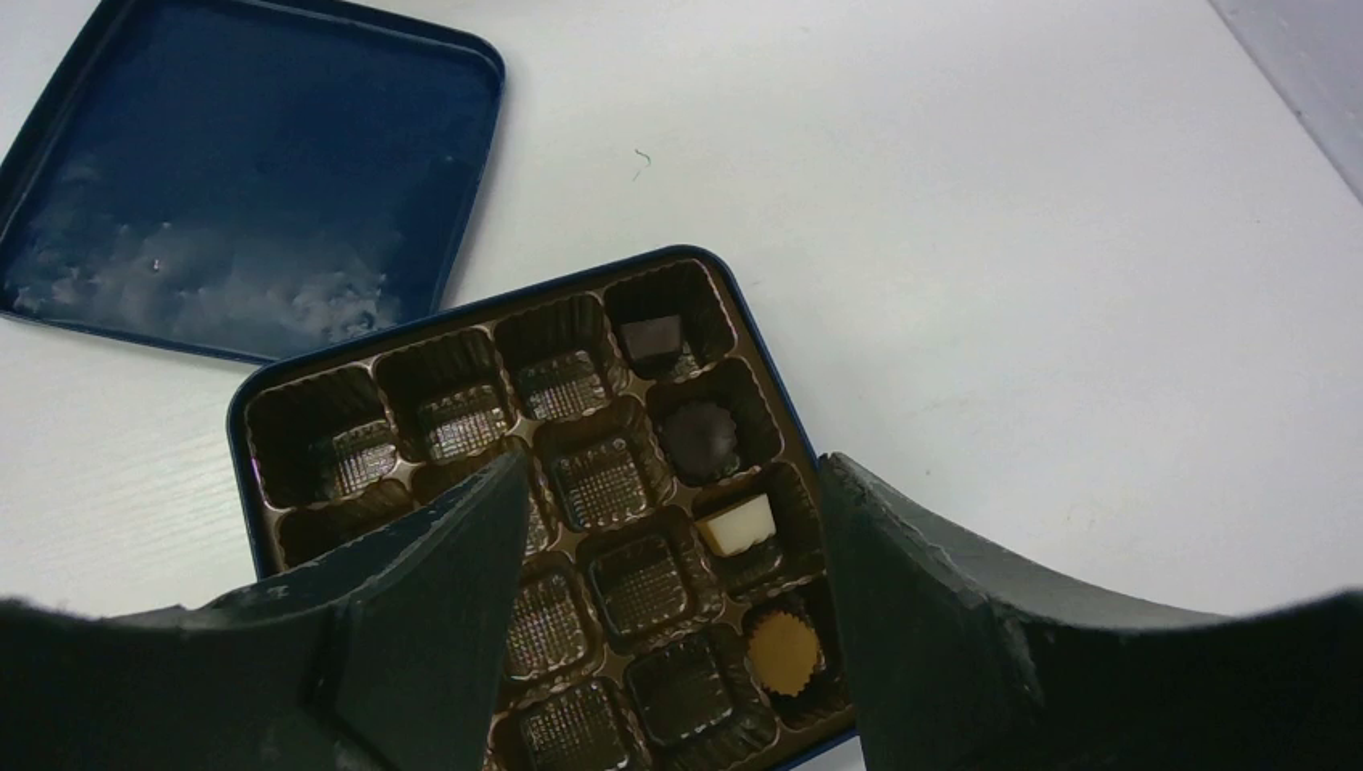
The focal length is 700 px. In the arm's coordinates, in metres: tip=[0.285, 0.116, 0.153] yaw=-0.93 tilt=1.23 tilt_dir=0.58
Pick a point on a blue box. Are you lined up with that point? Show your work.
Blue box: at (603, 479)
Spot straight below the gripper: (628, 530)
Gap right in the image ~ -0.009 m
Gap up in the image ~ 0.023 m
Image right, in the arm's axes = (cos(yaw), sin(yaw)) = (cos(-0.93), sin(-0.93)) = (0.598, -0.802)
Image up, in the arm's axes = (-sin(yaw), cos(yaw)) = (0.802, 0.598)
Move = gap right * image right + gap up * image up = -0.009 * (0.598, -0.802) + 0.023 * (0.802, 0.598) = (0.013, 0.021) m
New position = tip + move = (0.285, 0.116) + (0.013, 0.021) = (0.298, 0.137) m
Distance to move = sqrt(0.013**2 + 0.021**2) = 0.025 m
Lined up (within 0.02 m)? 0.025 >= 0.02, so no
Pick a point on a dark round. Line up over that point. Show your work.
Dark round: at (698, 439)
Spot straight below the gripper: (628, 530)
Gap right in the image ~ 0.028 m
Gap up in the image ~ 0.040 m
Image right, in the arm's axes = (cos(yaw), sin(yaw)) = (cos(-0.93), sin(-0.93)) = (0.598, -0.802)
Image up, in the arm's axes = (-sin(yaw), cos(yaw)) = (0.802, 0.598)
Move = gap right * image right + gap up * image up = 0.028 * (0.598, -0.802) + 0.040 * (0.802, 0.598) = (0.049, 0.001) m
New position = tip + move = (0.285, 0.116) + (0.049, 0.001) = (0.334, 0.117) m
Distance to move = sqrt(0.049**2 + 0.001**2) = 0.049 m
Already lined up (within 0.02 m)? 0.049 >= 0.02, so no
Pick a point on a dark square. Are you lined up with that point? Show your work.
Dark square: at (651, 338)
Spot straight below the gripper: (628, 530)
Gap right in the image ~ 0.008 m
Gap up in the image ~ 0.080 m
Image right, in the arm's axes = (cos(yaw), sin(yaw)) = (cos(-0.93), sin(-0.93)) = (0.598, -0.802)
Image up, in the arm's axes = (-sin(yaw), cos(yaw)) = (0.802, 0.598)
Move = gap right * image right + gap up * image up = 0.008 * (0.598, -0.802) + 0.080 * (0.802, 0.598) = (0.069, 0.041) m
New position = tip + move = (0.285, 0.116) + (0.069, 0.041) = (0.354, 0.157) m
Distance to move = sqrt(0.069**2 + 0.041**2) = 0.080 m
Lined up (within 0.02 m)? 0.080 >= 0.02, so no
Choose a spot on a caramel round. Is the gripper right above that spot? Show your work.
Caramel round: at (783, 646)
Spot straight below the gripper: (628, 530)
Gap right in the image ~ 0.059 m
Gap up in the image ~ -0.039 m
Image right, in the arm's axes = (cos(yaw), sin(yaw)) = (cos(-0.93), sin(-0.93)) = (0.598, -0.802)
Image up, in the arm's axes = (-sin(yaw), cos(yaw)) = (0.802, 0.598)
Move = gap right * image right + gap up * image up = 0.059 * (0.598, -0.802) + (-0.039) * (0.802, 0.598) = (0.004, -0.071) m
New position = tip + move = (0.285, 0.116) + (0.004, -0.071) = (0.289, 0.045) m
Distance to move = sqrt(0.004**2 + (-0.071)**2) = 0.071 m
Lined up (within 0.02 m)? 0.071 >= 0.02, so no
